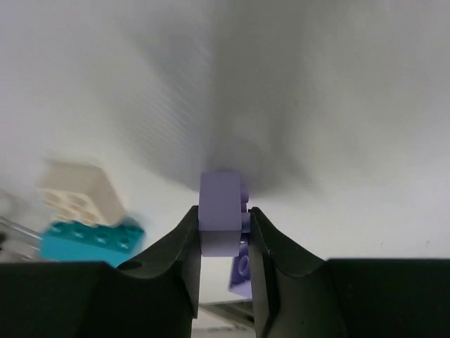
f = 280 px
Prompt: If the image were flipped left-to-right, on which side of the cyan lego at column 74, row 241 would the purple lego at column 223, row 217 be, left or right?
Response: Left

Prompt: Is the list [the purple lego at column 223, row 217, the cyan lego at column 74, row 241] already sorted by image x from smallest to largest, with x growing rightward?
Response: No

Prompt: Would the cyan lego at column 74, row 241 need a longer hook than the purple lego at column 223, row 217 to pull it in to the camera?
Response: Yes

Prompt: If a cord tied at the lens exactly reached the purple lego at column 223, row 217, would it be too short for the cyan lego at column 74, row 241?
Response: Yes

